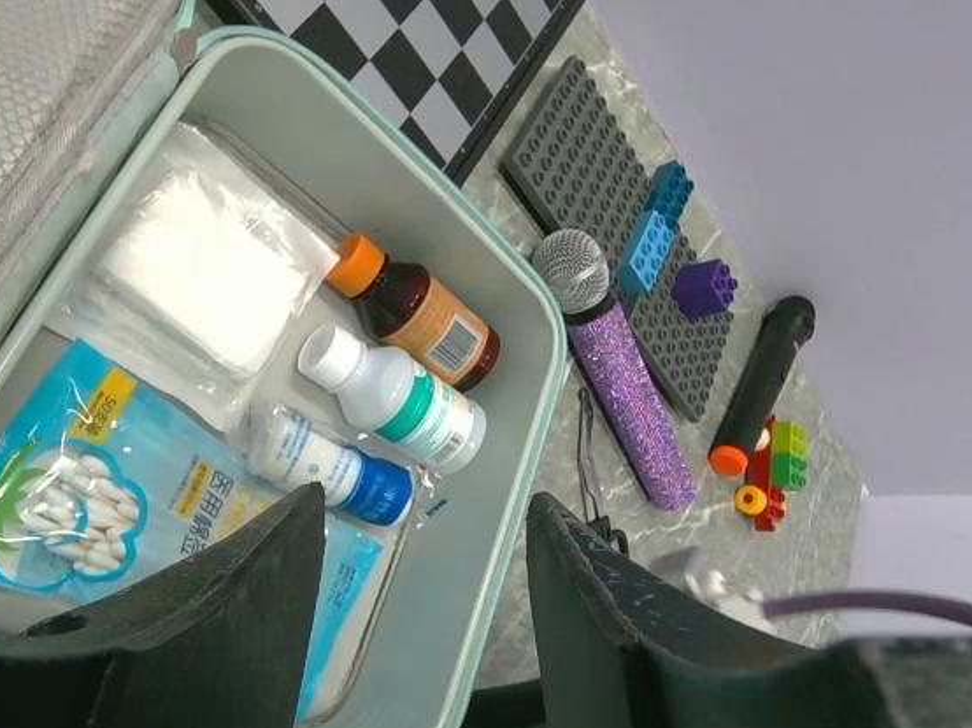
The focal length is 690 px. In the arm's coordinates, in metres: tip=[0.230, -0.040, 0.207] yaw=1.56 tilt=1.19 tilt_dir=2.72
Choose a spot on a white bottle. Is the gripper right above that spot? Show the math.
White bottle: at (390, 395)
Where the gripper would land: (135, 504)
Gap right in the image ≈ 0.106 m
Gap up in the image ≈ 0.055 m
Image right, in the arm's axes = (cos(yaw), sin(yaw)) = (cos(1.56), sin(1.56)) = (0.011, 1.000)
Image up, in the arm's axes = (-sin(yaw), cos(yaw)) = (-1.000, 0.011)
Move = gap right * image right + gap up * image up = 0.106 * (0.011, 1.000) + 0.055 * (-1.000, 0.011) = (-0.054, 0.107) m
New position = tip + move = (0.230, -0.040) + (-0.054, 0.107) = (0.176, 0.067) m
Distance to move = sqrt((-0.054)^2 + 0.107^2) = 0.120 m
Lined up (within 0.02 m)? 0.120 >= 0.02, so no
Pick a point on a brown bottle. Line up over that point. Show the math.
Brown bottle: at (409, 311)
Where the gripper would land: (135, 504)
Gap right in the image ≈ 0.118 m
Gap up in the image ≈ 0.099 m
Image right, in the arm's axes = (cos(yaw), sin(yaw)) = (cos(1.56), sin(1.56)) = (0.011, 1.000)
Image up, in the arm's axes = (-sin(yaw), cos(yaw)) = (-1.000, 0.011)
Move = gap right * image right + gap up * image up = 0.118 * (0.011, 1.000) + 0.099 * (-1.000, 0.011) = (-0.098, 0.119) m
New position = tip + move = (0.230, -0.040) + (-0.098, 0.119) = (0.132, 0.079) m
Distance to move = sqrt((-0.098)^2 + 0.119^2) = 0.154 m
Lined up already (within 0.02 m)? 0.154 >= 0.02, so no
